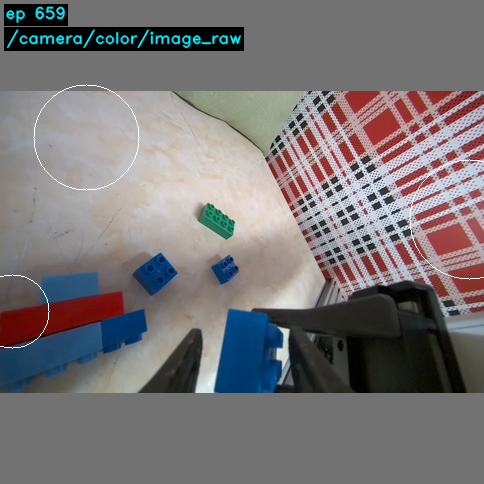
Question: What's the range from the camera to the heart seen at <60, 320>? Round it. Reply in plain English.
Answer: It's about 12 centimeters away.

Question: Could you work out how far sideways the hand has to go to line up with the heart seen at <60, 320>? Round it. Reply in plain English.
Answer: My estimate is 13 centimeters left.

